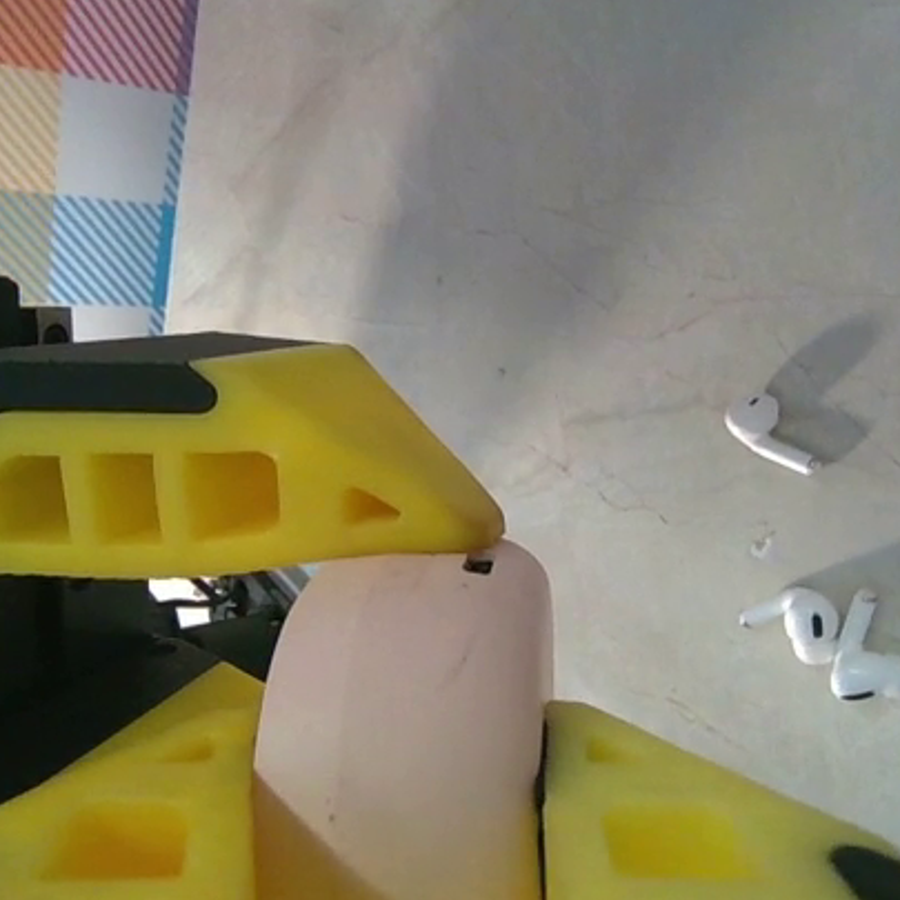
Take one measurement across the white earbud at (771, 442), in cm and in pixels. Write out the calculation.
True size ~ 2.6 cm
Opposite edges: (741, 400), (789, 467)
Size in pixels = sqrt((789 - 741)**2 + (467 - 400)**2) = 82 px
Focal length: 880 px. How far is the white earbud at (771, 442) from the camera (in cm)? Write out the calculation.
Depth = focal length * true size / size in pixels = 880 * 2.6 / 82 = 27.9 cm
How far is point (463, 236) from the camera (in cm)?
40.0
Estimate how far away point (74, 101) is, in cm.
64.8
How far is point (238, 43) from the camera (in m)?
0.57
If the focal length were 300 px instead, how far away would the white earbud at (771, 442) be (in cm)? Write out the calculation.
Depth = focal length * true size / size in pixels = 300 * 2.6 / 82 = 9.5 cm
